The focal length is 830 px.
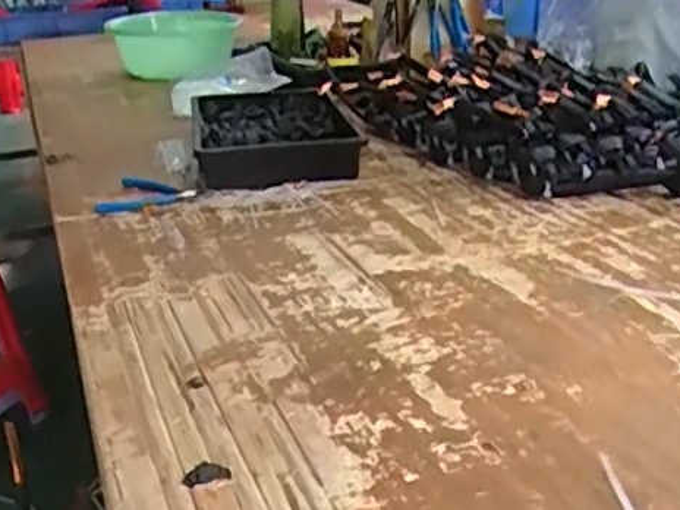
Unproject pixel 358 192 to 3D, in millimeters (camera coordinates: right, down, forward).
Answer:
(25, -85, 1140)

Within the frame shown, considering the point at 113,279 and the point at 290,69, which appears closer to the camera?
the point at 113,279

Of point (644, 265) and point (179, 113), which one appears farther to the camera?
point (179, 113)

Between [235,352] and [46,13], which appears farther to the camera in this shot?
[46,13]

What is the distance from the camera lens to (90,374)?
716mm

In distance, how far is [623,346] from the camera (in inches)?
29.48

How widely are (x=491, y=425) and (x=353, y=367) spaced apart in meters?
0.132

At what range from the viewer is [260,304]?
0.831 m

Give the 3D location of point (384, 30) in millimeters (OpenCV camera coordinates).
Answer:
(91, -462, 1715)

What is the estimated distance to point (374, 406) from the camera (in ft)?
2.167

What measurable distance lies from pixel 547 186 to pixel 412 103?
301mm

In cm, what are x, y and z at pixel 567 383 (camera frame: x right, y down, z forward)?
(18.6, 10.5, 69.0)

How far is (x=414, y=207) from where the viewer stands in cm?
109.0

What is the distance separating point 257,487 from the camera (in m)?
0.574

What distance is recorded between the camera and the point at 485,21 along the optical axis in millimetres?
1851

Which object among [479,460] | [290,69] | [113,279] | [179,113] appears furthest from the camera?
[290,69]

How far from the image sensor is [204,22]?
6.512 feet

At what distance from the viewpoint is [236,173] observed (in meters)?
1.166

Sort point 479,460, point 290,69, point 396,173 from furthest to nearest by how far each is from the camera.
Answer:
point 290,69, point 396,173, point 479,460

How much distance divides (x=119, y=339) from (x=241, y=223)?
0.311 meters

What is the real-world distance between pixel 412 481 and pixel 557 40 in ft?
4.776

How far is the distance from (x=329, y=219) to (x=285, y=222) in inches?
2.19

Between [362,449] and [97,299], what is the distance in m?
0.367
